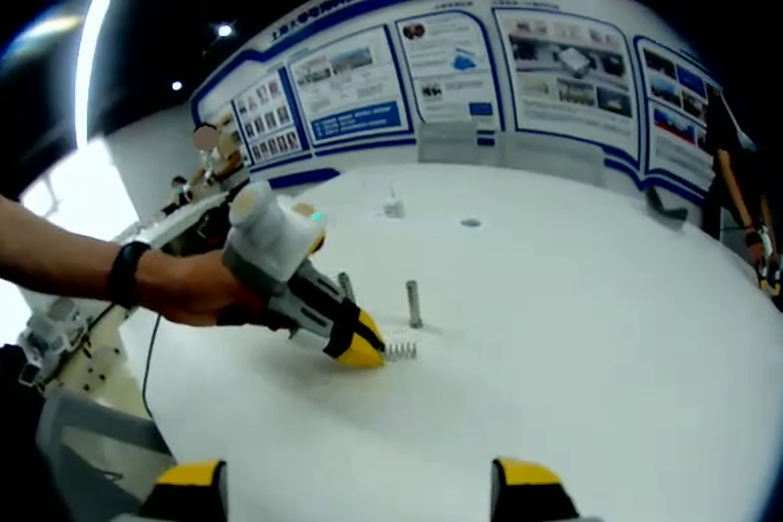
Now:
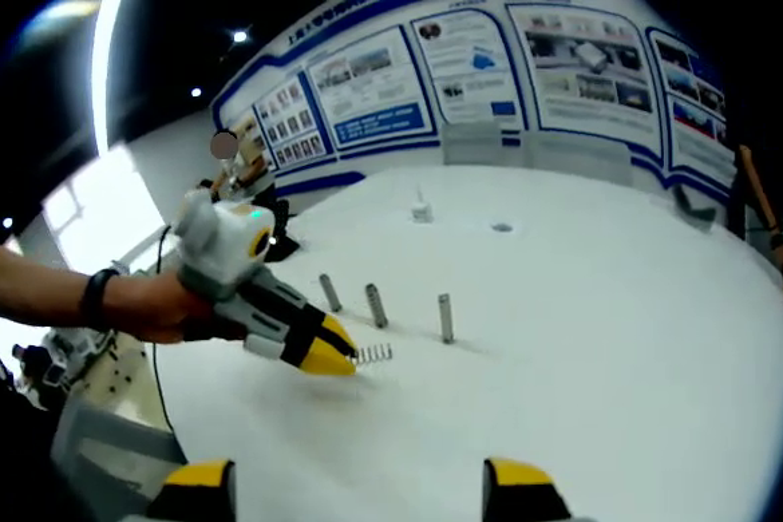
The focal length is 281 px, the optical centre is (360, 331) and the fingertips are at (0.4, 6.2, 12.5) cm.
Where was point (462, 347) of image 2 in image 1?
[431, 332]
